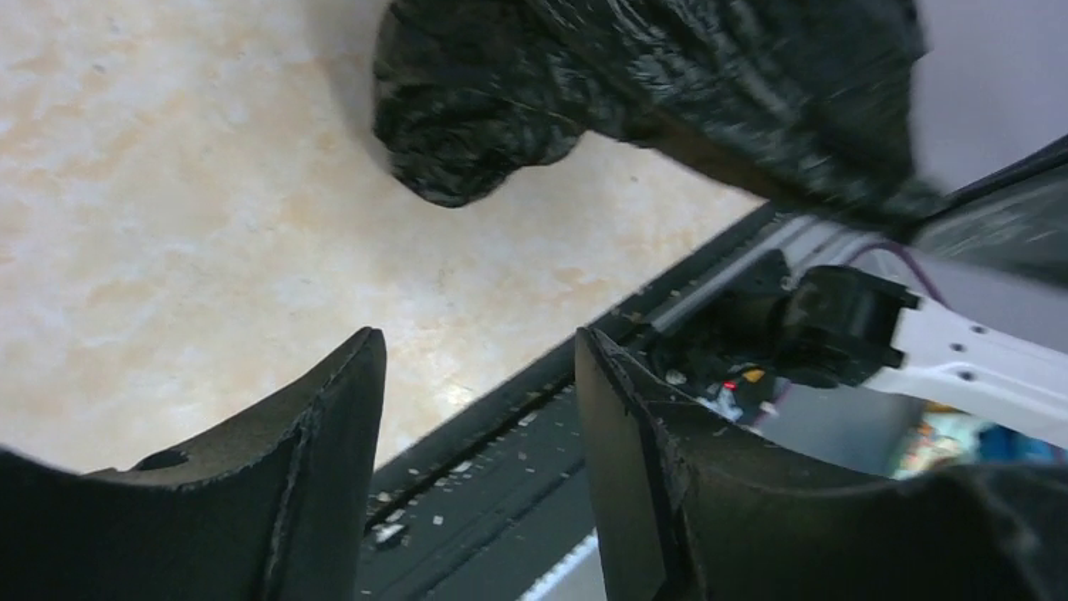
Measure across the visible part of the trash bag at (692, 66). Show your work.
Actual size ≈ 22.1 cm
Endpoints: (377, 51), (911, 78)
Apparent size = √((911 - 377)² + (78 - 51)²) = 535 px
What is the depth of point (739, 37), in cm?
19.9
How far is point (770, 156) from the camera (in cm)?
21.4
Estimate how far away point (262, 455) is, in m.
0.074
